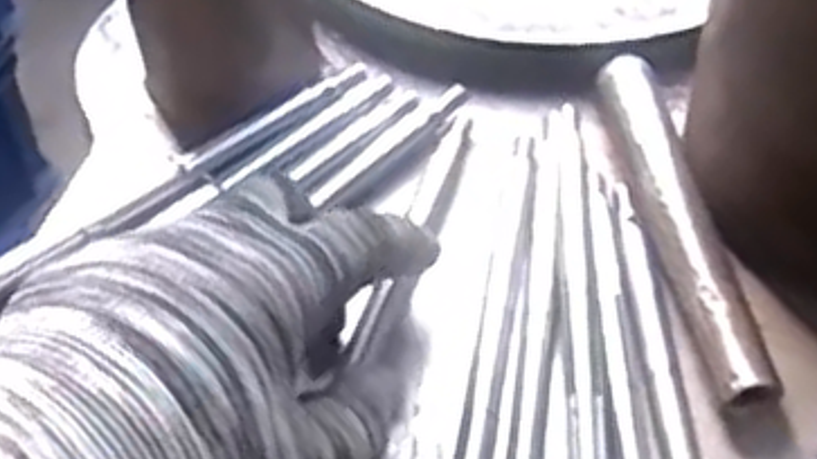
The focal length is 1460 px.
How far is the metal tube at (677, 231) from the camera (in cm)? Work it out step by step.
Edge pixels: (609, 62), (755, 403)
Actual size ≈ 12.4 cm
Apparent size = √((755 - 609)² + (403 - 62)²) = 371 px
Depth = focal length × actual size / apparent size = 1460 × 12.4 / 371 = 48.8 cm
